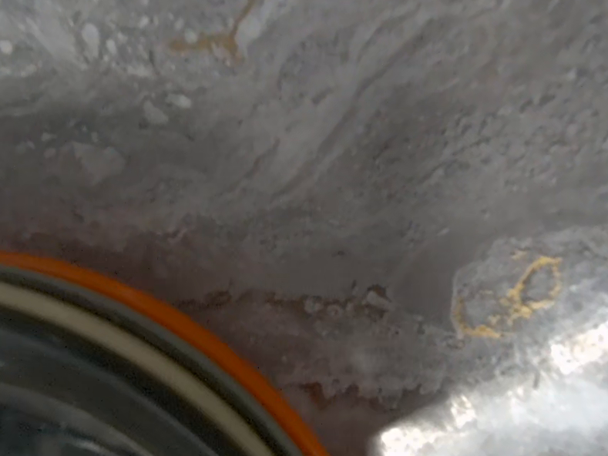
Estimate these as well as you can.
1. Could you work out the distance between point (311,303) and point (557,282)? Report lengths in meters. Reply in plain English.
distance from point (311,303) to point (557,282) is roughly 0.048 m
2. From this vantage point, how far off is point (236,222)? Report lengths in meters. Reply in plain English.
The range from the camera to point (236,222) is 0.105 m.
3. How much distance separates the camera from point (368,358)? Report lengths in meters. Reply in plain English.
Point (368,358) appears at a camera distance of 0.106 m.
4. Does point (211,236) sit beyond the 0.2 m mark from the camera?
no
